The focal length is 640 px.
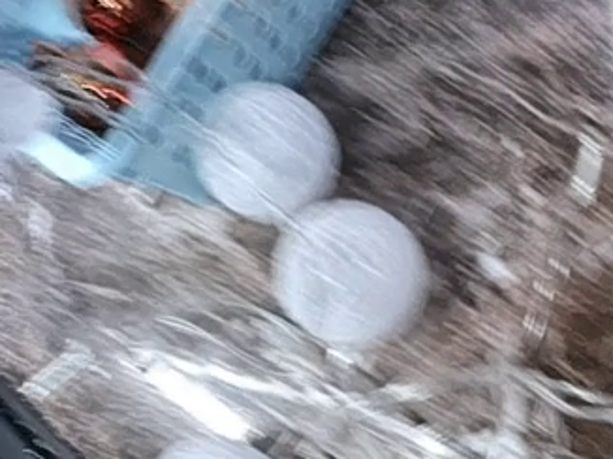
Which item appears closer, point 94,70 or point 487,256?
point 487,256

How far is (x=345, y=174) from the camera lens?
26.8 centimetres

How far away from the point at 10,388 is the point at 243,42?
0.218 meters

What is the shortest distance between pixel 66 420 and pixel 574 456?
9.05 inches

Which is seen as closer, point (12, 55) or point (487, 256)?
point (487, 256)

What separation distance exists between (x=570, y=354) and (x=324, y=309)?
3.63 inches

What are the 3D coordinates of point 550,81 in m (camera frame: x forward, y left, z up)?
(0.243, -0.099, 0.059)

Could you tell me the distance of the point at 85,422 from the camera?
0.287 meters

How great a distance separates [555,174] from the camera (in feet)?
0.771

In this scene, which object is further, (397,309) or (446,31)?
(446,31)

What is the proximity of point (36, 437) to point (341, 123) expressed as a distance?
215 mm

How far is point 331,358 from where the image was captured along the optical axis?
252 mm

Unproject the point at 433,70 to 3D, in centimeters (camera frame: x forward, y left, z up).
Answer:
(26.3, -5.4, 6.7)

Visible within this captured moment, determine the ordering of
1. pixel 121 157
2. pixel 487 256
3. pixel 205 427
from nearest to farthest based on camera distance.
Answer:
pixel 121 157
pixel 487 256
pixel 205 427

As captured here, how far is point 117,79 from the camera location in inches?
11.07

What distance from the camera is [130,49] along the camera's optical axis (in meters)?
0.295

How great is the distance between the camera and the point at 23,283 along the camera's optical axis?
32.2cm

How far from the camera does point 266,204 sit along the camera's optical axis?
0.764ft

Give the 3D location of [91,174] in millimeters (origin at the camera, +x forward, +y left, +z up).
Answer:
(211, 73, 19)

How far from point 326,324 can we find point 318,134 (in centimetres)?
6.8

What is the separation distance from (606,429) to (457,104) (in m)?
0.139

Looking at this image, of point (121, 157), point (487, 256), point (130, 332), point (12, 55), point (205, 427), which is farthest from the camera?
point (12, 55)

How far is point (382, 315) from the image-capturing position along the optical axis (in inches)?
8.51
